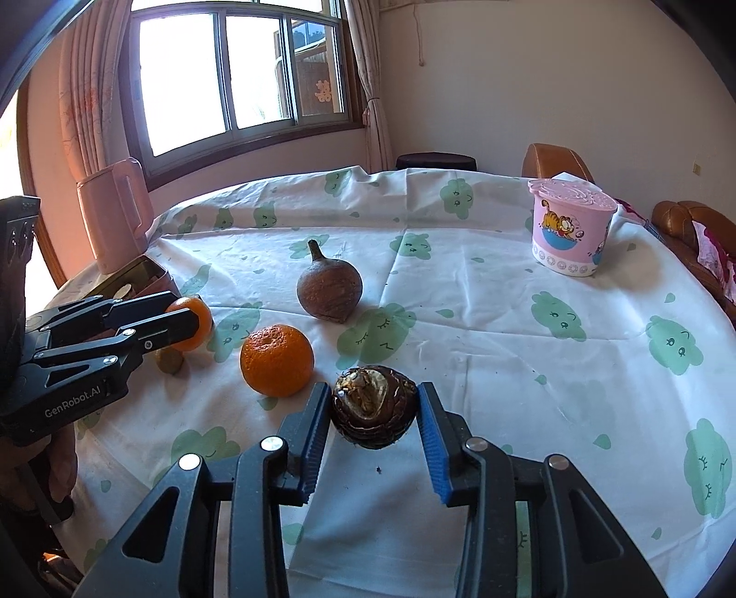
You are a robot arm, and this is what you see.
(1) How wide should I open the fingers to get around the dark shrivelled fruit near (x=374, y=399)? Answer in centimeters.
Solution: 3.4cm
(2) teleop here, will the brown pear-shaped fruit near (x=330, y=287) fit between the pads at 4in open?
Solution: Yes
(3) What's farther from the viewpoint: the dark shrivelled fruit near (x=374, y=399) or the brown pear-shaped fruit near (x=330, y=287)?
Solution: The brown pear-shaped fruit
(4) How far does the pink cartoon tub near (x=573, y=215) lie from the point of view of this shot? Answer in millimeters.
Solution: 202mm
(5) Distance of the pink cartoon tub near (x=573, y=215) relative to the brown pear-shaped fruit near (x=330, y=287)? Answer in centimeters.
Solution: 23.0cm
